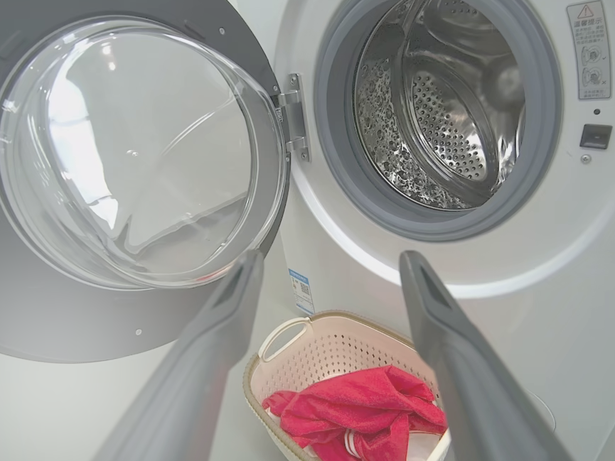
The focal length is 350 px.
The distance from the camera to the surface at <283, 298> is 89.9cm.
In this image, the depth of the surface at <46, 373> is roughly 74.6cm.
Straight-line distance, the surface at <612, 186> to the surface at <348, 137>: 33.5cm.
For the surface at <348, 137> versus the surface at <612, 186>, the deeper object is the surface at <348, 137>.
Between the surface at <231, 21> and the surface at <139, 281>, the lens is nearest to the surface at <139, 281>.
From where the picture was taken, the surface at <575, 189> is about 32.7cm away.
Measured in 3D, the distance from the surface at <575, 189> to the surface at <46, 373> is 99.7cm.
